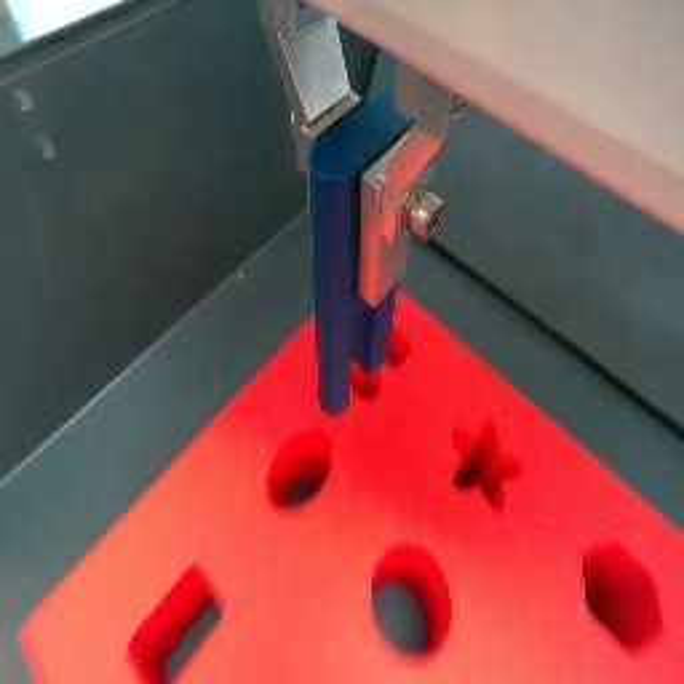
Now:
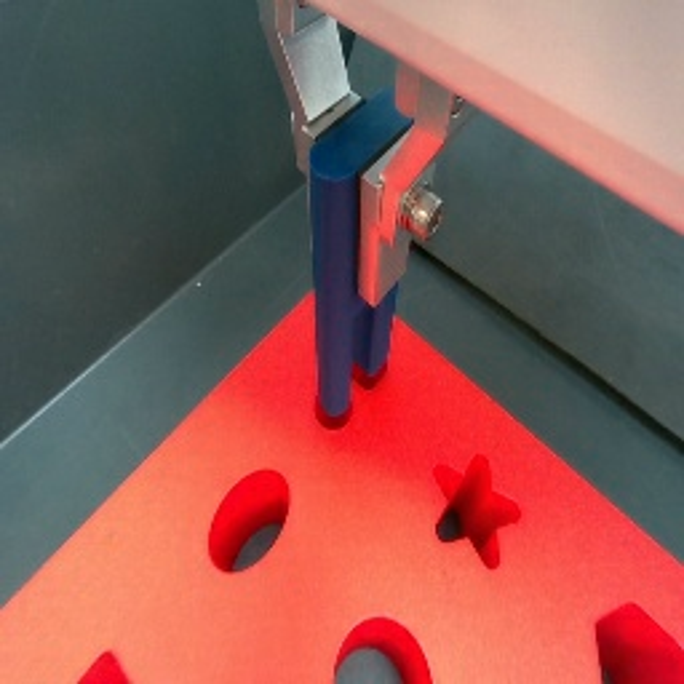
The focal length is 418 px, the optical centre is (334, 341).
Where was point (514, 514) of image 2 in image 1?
[518, 469]
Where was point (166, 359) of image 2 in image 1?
[215, 343]
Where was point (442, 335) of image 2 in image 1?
[456, 324]
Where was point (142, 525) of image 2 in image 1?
[213, 472]
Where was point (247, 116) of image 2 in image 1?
[283, 128]
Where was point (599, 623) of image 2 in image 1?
[587, 557]
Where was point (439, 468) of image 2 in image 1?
[454, 431]
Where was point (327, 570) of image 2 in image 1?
[363, 509]
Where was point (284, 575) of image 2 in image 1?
[329, 513]
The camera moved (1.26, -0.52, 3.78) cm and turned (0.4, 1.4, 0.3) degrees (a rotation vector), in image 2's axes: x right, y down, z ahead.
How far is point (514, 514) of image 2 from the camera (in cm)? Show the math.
Match in image 1: (518, 469)
Lens distortion: small, but non-square pixels can throw off triangulation
Depth ≈ 18.1 cm
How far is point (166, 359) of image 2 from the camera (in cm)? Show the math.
Match in image 1: (215, 343)
Lens distortion: small
Without the rotation = (215, 343) rotated by (-0.4, -1.4, -0.3) degrees = (204, 347)
Parallax in x = 204 − 166 = 38 px
Pixels from centre = 204 − 334 = -130 px
Depth = (focal length × move right − pixels from centre × move ahead) / parallax = (418 × 1.26 − (-130) × 3.78) / 38 = (526.68 − (-491.4)) / 38 = 1018.08 / 38 = 26.8 cm
